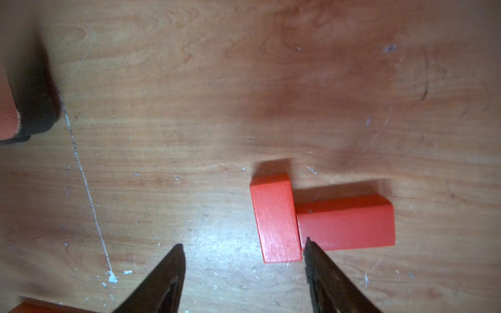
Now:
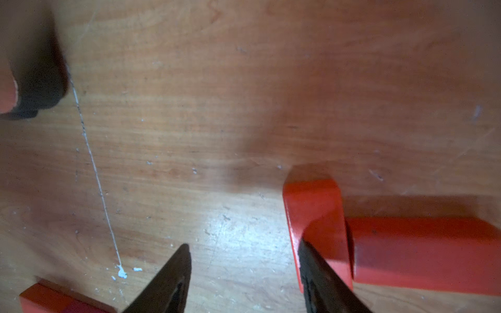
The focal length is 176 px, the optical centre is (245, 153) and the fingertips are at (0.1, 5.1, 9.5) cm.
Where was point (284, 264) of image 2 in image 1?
[254, 248]
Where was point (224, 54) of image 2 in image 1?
[195, 85]
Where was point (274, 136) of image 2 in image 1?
[238, 145]
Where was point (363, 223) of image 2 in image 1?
[307, 207]
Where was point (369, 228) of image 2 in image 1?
[311, 210]
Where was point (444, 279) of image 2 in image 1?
[358, 239]
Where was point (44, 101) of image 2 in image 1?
[40, 127]
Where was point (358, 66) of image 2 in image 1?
[291, 93]
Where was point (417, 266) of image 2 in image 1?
[341, 233]
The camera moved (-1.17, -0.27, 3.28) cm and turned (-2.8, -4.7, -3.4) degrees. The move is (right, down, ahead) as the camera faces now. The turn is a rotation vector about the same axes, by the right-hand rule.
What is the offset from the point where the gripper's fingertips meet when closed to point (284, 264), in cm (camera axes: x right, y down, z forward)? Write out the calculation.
In image 1: (254, 248)
Lens distortion: small
Corrected for the turn = (254, 248) rotated by (2.8, 4.7, 3.4) degrees = (263, 238)
Parallax in y = 238 − 264 = -26 px
Pixels from centre = 238 − 153 = 85 px
Depth = (focal length × move down − pixels from centre × move ahead) ÷ parallax = (176 × (-0.27) − 85 × 3.28) ÷ (-26) = (-47.52 − 278.8) ÷ (-26) = -326.32 ÷ (-26) = 12.6 cm
Right of the camera ≈ 2.8 cm
Down from the camera ≈ 7.5 cm
Offset = (right, down, depth) − fingertips = (2.8, 7.5, 12.6) − (0.1, 5.1, 9.5) = (2.7, 2.4, 3.1) cm
Between the fingers? no
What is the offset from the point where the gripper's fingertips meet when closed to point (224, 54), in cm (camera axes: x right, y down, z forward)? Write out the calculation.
In image 1: (195, 85)
Lens distortion: small
Corrected for the turn = (195, 85) rotated by (2.8, 4.7, 3.4) degrees = (214, 74)
Parallax in y = 74 − 54 = 20 px
Pixels from centre = 74 − 153 = -79 px
Depth = (focal length × move down − pixels from centre × move ahead) ÷ parallax = (176 × (-0.27) − (-79) × 3.28) ÷ 20 = (-47.52 − (-259.12)) ÷ 20 = 211.6 ÷ 20 = 10.6 cm
Right of the camera ≈ -1.3 cm
Down from the camera ≈ -5.6 cm
Offset = (right, down, depth) − fingertips = (-1.3, -5.6, 10.6) − (0.1, 5.1, 9.5) = (-1.4, -10.7, 1.1) cm
Between the fingers? no
